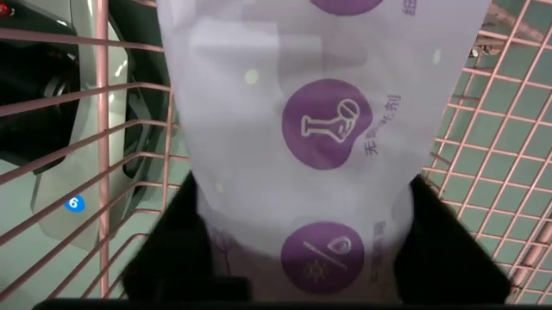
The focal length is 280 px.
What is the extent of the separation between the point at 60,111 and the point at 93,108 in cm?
12.3

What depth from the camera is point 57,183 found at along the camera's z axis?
60.0 cm

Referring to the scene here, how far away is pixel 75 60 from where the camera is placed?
57.8cm

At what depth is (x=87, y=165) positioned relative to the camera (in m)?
0.585

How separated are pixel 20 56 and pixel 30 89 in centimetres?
6.0

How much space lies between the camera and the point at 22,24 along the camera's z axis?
0.502m

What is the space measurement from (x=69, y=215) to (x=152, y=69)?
37.0 cm

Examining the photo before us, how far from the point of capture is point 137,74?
0.574m

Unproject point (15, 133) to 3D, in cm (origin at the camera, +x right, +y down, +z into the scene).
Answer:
(-54.4, -4.6, 59.6)

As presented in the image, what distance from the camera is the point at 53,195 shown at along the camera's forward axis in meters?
0.610

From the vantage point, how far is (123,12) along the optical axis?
0.565 meters

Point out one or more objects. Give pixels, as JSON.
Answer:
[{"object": "pink wire cart", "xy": [104, 129]}]

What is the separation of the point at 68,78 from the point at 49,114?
3.51 inches

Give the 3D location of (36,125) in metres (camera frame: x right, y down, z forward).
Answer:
(-0.494, -0.063, 0.588)

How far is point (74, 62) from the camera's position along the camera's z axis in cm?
57.8
